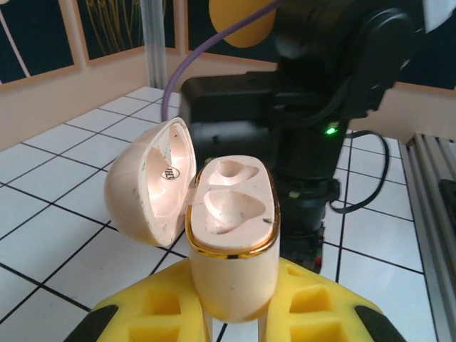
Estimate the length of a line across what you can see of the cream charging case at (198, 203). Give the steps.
Physical size: about 5.5 cm
Opposite edges: (132, 143), (277, 276)
Size in the image = sqrt((277 - 132)^2 + (276 - 143)^2) = 197 px
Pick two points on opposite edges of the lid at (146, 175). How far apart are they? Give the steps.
Physical size: about 2.4 cm
Opposite edges: (111, 167), (188, 186)
Size in the image = sqrt((188 - 111)^2 + (186 - 167)^2) = 79 px
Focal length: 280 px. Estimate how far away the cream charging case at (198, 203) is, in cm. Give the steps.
Depth = focal length * physical size / size in the image = 280 * 5.5 / 197 = 7.8 cm
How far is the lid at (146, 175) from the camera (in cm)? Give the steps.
Depth = focal length * physical size / size in the image = 280 * 2.4 / 79 = 8.5 cm
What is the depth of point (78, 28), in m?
0.599
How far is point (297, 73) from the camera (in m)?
0.201
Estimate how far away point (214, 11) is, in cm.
72.7
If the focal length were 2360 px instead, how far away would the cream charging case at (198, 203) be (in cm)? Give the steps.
Depth = focal length * physical size / size in the image = 2360 * 5.5 / 197 = 65.9 cm
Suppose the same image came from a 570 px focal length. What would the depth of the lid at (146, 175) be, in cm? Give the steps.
Depth = focal length * physical size / size in the image = 570 * 2.4 / 79 = 17.3 cm
